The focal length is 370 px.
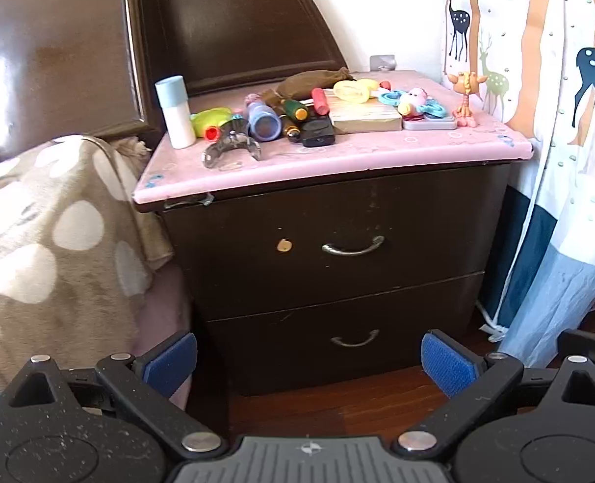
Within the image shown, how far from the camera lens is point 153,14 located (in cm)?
50.8

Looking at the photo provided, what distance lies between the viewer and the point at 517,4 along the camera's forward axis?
323 mm

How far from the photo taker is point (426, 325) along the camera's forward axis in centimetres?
58.5

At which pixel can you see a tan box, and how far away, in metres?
(365,114), 0.425 metres

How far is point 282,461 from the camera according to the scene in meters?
0.054

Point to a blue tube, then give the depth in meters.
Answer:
[262, 122], 0.416 meters

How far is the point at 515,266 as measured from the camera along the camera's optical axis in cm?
51.0

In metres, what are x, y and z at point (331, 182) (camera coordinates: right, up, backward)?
(0.037, 0.065, -0.399)

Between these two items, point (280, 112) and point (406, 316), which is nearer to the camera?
point (280, 112)

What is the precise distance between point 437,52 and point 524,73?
36.0 cm

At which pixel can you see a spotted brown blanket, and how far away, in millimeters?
(29, 232), 302 millimeters

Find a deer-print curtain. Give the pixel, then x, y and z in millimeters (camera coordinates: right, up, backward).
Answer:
(574, 125), at (336, 144, -338)

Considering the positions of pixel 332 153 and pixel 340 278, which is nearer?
pixel 332 153

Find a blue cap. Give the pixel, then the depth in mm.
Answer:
(172, 92), 406 mm

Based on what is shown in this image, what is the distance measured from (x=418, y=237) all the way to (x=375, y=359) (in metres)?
0.277

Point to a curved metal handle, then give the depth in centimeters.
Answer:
(351, 252), 45.0 centimeters

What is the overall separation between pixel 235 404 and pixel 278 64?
66.4 cm

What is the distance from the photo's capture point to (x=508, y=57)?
0.376 metres

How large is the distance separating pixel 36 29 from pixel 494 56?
0.705 metres

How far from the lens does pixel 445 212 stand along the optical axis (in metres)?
0.440

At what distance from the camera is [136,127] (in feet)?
1.624

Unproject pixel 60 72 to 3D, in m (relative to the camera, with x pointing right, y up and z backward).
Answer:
(-0.376, 0.267, -0.446)
